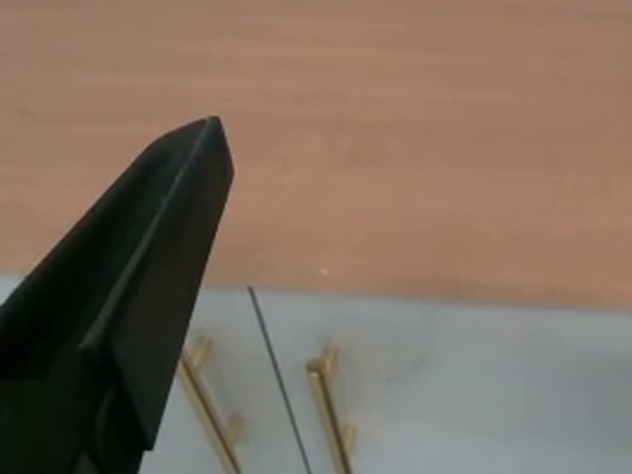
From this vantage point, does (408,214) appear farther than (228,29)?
No

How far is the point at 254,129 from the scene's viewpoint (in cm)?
48.3

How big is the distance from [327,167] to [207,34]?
7.04 inches

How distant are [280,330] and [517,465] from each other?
0.706 ft

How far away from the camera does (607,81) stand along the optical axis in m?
0.470

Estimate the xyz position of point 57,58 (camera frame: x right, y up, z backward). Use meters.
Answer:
(-0.177, 0.126, -0.568)

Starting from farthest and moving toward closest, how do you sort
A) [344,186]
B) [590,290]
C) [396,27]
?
[396,27], [344,186], [590,290]

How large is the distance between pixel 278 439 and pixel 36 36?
0.336 m

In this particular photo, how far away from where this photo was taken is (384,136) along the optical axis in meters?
0.462

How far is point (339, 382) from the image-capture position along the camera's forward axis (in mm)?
473

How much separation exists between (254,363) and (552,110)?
235 mm

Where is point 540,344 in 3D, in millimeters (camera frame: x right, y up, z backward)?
(119, -58, -401)

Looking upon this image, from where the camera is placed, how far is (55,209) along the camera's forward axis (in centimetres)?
45.8

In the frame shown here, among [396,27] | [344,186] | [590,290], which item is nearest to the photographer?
[590,290]

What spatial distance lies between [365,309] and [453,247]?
55 millimetres

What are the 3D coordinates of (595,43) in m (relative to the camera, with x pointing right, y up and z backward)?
(0.191, 0.133, -0.501)

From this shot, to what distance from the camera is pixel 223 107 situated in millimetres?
503

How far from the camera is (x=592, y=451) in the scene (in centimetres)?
49.8

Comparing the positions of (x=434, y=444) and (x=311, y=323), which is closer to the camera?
(x=311, y=323)

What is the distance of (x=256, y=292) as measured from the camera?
1.322 feet

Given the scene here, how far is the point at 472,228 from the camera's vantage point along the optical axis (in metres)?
0.401

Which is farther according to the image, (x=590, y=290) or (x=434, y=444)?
(x=434, y=444)

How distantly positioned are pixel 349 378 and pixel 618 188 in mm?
192
